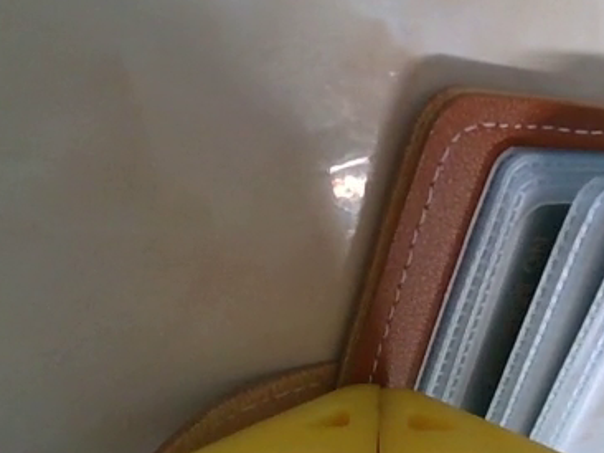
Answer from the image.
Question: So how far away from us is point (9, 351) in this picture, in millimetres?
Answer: 72 mm

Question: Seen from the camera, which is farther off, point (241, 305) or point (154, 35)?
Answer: point (241, 305)

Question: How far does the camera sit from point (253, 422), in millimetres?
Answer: 90 mm

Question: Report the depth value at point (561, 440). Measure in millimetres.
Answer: 98 mm

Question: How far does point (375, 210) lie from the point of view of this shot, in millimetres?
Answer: 81 mm

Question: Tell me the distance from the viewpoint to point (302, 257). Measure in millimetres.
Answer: 81 mm

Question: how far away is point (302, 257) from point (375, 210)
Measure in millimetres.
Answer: 11 mm

